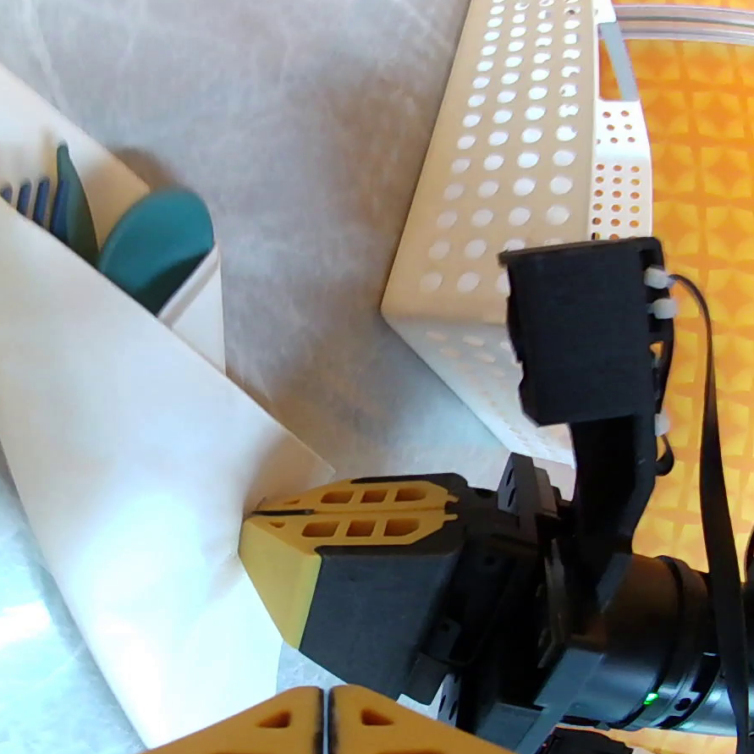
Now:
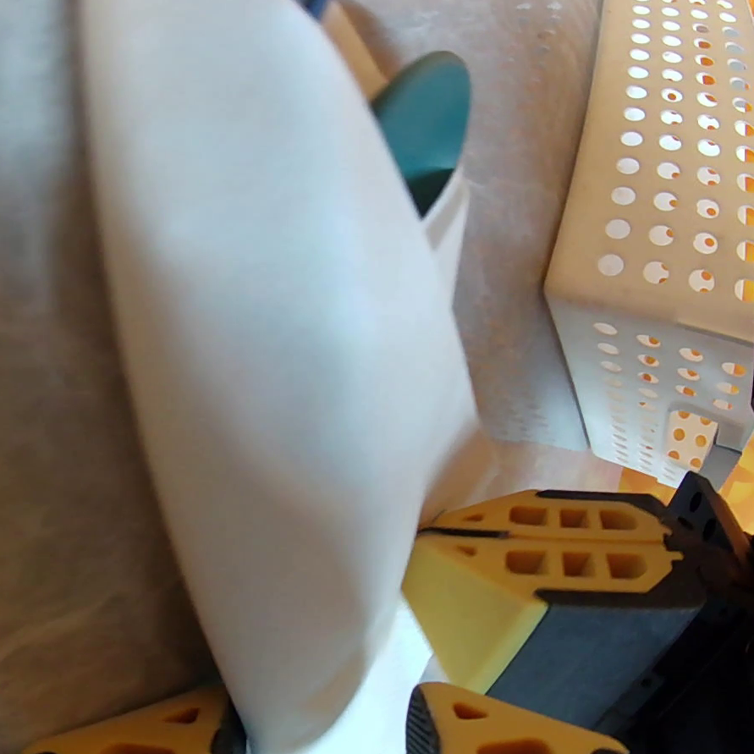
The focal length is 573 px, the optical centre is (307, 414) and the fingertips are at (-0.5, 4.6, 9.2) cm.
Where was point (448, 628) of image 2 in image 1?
[269, 585]
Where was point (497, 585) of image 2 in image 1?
[291, 546]
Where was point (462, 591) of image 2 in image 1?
[272, 555]
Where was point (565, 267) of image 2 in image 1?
[395, 289]
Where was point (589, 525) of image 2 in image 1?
[384, 499]
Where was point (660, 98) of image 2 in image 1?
[491, 121]
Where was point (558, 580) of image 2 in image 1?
[338, 539]
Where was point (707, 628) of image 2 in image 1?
[482, 576]
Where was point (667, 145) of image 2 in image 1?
[490, 165]
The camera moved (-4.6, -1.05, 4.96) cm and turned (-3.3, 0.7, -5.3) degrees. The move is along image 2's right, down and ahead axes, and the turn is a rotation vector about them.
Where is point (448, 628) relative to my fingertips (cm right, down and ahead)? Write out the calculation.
Same point in image 1: (269, 585)
Lens distortion: small
Corrected for the turn = (269, 585) rotated by (3.3, -0.7, 5.3) degrees = (249, 545)
Disparity in x = 249 - 448 = -199 px
Pixels from centre = 249 - 307 = -58 px
Depth = (focal length * move right - pixels from centre * move ahead) / disparity = (573 * (-4.6) - (-58) * 4.96) / (-199) = (-2635.8 - (-287.68)) / (-199) = -2348.12 / (-199) = 11.8 cm
Right of the camera ≈ 3.1 cm
Down from the camera ≈ 4.8 cm
From the fingertips = (right, down, depth) - fingertips = (3.1, 4.8, 11.8) - (-0.5, 4.6, 9.2) = (3.6, 0.2, 2.6) cm
Between the fingers? no
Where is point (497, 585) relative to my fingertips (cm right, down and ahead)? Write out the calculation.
Same point in image 1: (291, 546)
Lens distortion: small
Corrected for the turn = (291, 546) rotated by (3.3, -0.7, 5.3) degrees = (274, 509)
Disparity in x = 274 - 497 = -223 px
Pixels from centre = 274 - 307 = -33 px
Depth = (focal length * move right - pixels from centre * move ahead) / disparity = (573 * (-4.6) - (-33) * 4.96) / (-223) = (-2635.8 - (-163.68)) / (-223) = -2472.12 / (-223) = 11.1 cm
Right of the camera ≈ 4.0 cm
Down from the camera ≈ 3.6 cm
From the fingertips = (right, down, depth) - fingertips = (4.0, 3.6, 11.1) - (-0.5, 4.6, 9.2) = (4.5, -1.0, 1.9) cm
Between the fingers? no
